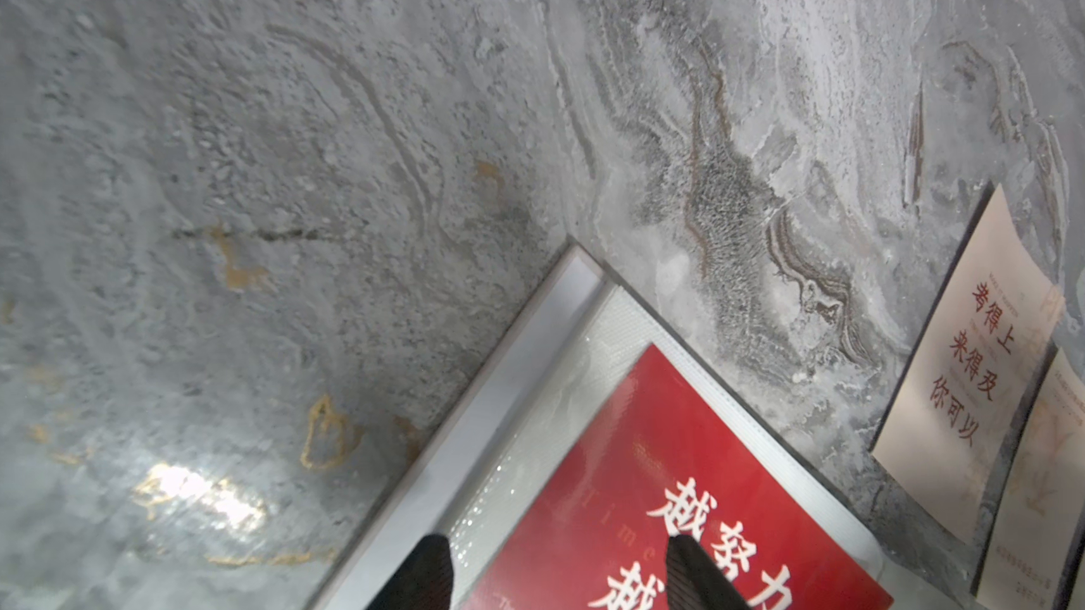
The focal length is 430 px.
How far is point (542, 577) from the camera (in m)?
0.119
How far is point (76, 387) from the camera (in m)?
0.086
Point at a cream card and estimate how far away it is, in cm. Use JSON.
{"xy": [978, 352], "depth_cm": 21.7}
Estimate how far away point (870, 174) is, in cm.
17.6
